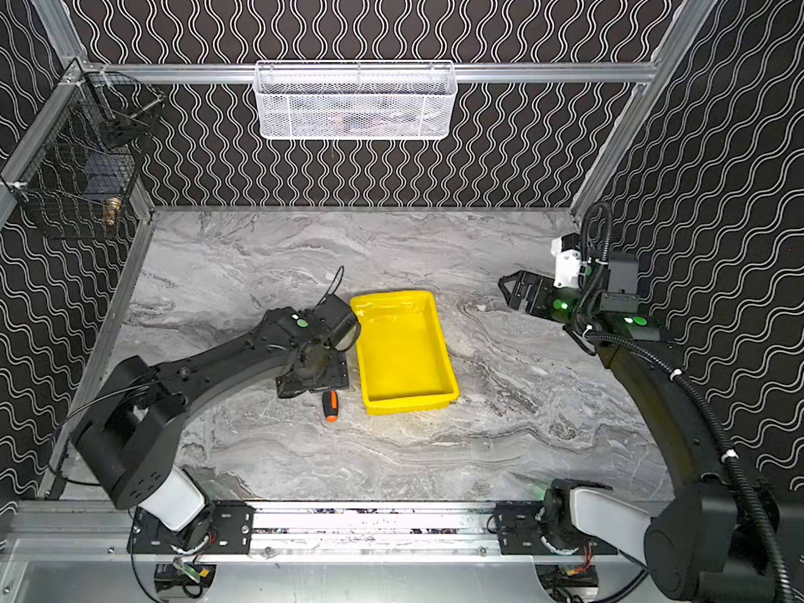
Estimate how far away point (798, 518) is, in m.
0.391
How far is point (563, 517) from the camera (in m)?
0.674
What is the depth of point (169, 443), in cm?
45.0
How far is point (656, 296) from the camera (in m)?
0.969
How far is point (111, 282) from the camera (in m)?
1.114
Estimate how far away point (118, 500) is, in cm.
43.6
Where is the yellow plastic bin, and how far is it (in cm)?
(407, 364), 94.7 cm
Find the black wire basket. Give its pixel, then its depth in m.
(79, 177), 0.958 m
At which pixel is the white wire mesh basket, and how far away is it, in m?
(337, 91), 0.606 m
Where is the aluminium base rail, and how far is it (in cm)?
(107, 550), 73.8 cm
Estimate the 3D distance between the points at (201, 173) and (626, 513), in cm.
108.6
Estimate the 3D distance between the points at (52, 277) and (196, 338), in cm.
30.0
